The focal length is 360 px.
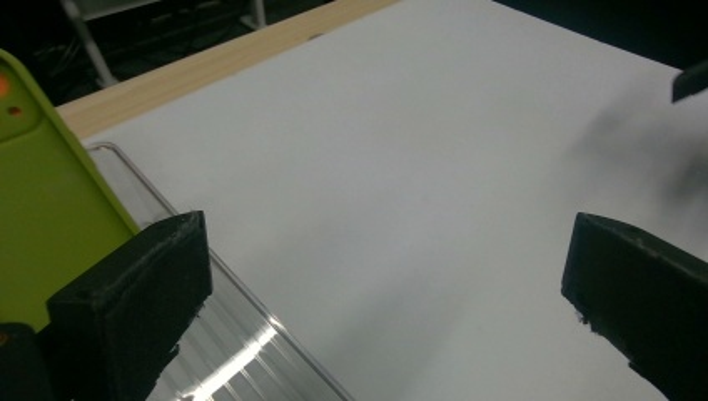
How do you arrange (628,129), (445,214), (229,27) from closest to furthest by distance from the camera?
(445,214) < (628,129) < (229,27)

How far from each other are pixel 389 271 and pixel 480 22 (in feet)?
1.329

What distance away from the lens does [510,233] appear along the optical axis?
10.72 inches

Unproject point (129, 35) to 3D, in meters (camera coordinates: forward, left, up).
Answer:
(1.734, 1.084, 0.796)

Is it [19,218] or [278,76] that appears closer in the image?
[19,218]

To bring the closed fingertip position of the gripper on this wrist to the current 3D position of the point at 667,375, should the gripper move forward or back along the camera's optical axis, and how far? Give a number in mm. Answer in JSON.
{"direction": "back", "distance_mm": 48}

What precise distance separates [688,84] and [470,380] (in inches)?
11.48

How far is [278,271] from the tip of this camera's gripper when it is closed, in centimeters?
14.6

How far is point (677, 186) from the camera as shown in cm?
31.6

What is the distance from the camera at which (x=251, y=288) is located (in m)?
0.232

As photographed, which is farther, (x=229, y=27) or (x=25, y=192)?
(x=229, y=27)

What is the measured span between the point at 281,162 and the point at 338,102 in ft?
0.320

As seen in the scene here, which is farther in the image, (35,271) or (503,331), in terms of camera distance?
(503,331)

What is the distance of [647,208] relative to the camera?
0.298m

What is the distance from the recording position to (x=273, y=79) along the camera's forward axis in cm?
37.7

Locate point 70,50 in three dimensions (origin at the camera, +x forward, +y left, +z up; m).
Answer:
(1.623, 1.278, 0.677)

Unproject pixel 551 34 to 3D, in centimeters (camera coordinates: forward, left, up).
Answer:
(47.9, -26.4, 22.2)

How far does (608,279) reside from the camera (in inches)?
2.95

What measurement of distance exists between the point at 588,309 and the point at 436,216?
19.8 cm

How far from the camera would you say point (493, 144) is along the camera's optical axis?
1.096 feet

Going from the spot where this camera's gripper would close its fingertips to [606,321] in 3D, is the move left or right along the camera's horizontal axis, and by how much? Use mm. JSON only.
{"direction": "right", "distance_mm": 44}

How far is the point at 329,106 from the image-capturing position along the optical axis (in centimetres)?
35.5

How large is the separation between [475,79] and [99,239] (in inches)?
14.72

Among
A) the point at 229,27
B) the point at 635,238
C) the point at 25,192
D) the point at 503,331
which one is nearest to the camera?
the point at 635,238

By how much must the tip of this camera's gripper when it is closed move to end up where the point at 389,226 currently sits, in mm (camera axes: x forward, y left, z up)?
(155, -17, -11)

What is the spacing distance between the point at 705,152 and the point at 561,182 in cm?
16.9

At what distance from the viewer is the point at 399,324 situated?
0.732 ft
